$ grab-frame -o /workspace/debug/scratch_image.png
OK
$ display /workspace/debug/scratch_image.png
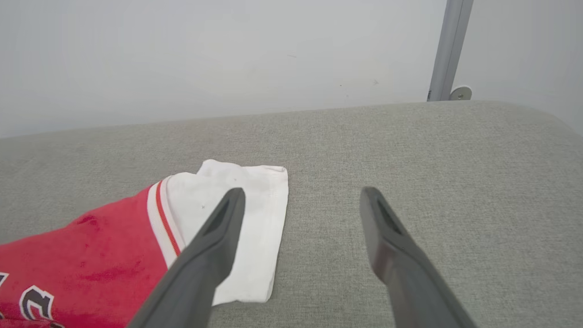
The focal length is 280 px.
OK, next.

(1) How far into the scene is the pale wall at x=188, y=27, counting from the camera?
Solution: About 0.46 m.
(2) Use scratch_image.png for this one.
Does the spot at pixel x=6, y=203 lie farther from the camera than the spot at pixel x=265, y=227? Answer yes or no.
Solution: yes
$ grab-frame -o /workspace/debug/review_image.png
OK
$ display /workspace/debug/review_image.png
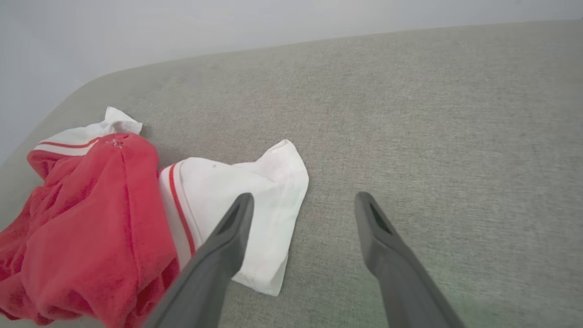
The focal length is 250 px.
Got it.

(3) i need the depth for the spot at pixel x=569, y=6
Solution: It's roughly 0.34 m from the lens.
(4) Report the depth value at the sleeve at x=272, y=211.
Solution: That's 0.18 m.
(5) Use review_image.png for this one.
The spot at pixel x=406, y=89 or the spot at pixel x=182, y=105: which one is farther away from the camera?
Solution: The spot at pixel x=182, y=105 is more distant.
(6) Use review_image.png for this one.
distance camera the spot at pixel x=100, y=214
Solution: Maybe 0.15 m.
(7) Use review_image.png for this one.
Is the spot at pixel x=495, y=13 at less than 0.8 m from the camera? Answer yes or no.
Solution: yes
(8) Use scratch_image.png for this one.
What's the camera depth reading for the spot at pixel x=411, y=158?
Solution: Close to 0.30 m.
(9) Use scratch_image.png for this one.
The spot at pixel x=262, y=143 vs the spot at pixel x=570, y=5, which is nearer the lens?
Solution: The spot at pixel x=262, y=143 is the nearer one.
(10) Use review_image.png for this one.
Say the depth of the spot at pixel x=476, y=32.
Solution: Roughly 0.27 m.
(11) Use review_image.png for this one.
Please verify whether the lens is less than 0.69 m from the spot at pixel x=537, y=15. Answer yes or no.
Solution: yes
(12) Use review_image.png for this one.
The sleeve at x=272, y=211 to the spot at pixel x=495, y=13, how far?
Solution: roughly 0.49 m
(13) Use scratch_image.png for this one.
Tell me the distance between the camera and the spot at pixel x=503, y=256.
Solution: Estimated at 0.22 m.
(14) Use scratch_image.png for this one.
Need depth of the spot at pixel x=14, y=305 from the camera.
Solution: That's 0.19 m.
